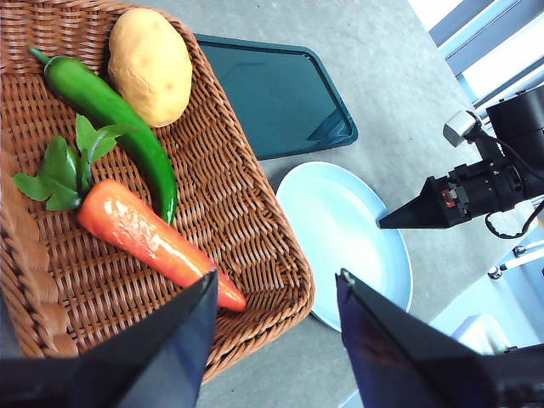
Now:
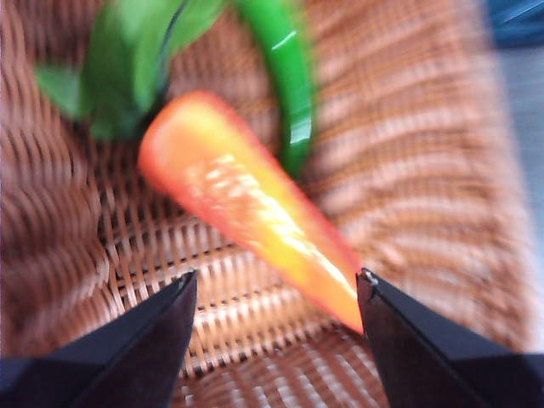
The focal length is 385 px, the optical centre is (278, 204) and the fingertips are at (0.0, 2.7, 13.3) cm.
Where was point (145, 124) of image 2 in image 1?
[82, 198]
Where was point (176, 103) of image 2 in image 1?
[99, 184]
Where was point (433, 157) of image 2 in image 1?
[244, 205]
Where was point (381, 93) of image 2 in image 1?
[211, 177]
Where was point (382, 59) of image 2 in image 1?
[210, 160]
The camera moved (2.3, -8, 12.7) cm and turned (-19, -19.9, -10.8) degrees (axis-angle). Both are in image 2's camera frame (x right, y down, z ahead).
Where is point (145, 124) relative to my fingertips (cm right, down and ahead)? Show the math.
Same point in image 1: (82, 198)
Lens distortion: small
Without the rotation = (82, 198) rotated by (19, 19.9, 10.8) degrees = (239, 48)
Disparity in x = 239 − 145 = 94 px
Pixels from centre = 239 − 278 = -39 px
Depth = (focal length × move right − pixels from centre × move ahead) / disparity = (385 × 2.3 − (-39) × 12.7) / 94 = (885.5 − (-495.3)) / 94 = 1380.8 / 94 = 14.7 cm
Right of the camera = (x − centre x) × depth / focal length = (145 − 278) × 14.7 / 385 = -5.1 cm
Down from the camera = (y − centre y) × depth / focal length = (124 − 204) × 14.7 / 385 = -3.1 cm
Offset = (right, down, depth) − fingertips = (-5.1, -3.1, 14.7) − (0.0, 2.7, 13.3) = (-5.1, -5.8, 1.4) cm
If I closed now, would that point be between the fingertips? no
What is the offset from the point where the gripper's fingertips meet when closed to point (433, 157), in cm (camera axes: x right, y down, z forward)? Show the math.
Same point in image 1: (244, 205)
Lens distortion: small
Without the rotation = (244, 205) rotated by (19, 19.9, 10.8) degrees = (396, 76)
Disparity in y = 76 − 157 = -81 px
Pixels from centre = 76 − 204 = -128 px
Depth = (focal length × move down − pixels from centre × move ahead) / disparity = (385 × (-8) − (-128) × 12.7) / (-81) = (-3080 − (-1625.6)) / (-81) = -1454.4 / (-81) = 18.0 cm
Right of the camera = (x − centre x) × depth / focal length = (433 − 278) × 18.0 / 385 = 7.2 cm
Down from the camera = (y − centre y) × depth / focal length = (157 − 204) × 18.0 / 385 = -2.2 cm
Offset = (right, down, depth) − fingertips = (7.2, -2.2, 18.0) − (0.0, 2.7, 13.3) = (7.2, -4.9, 4.7) cm
If I closed now, would that point be between the fingertips? no
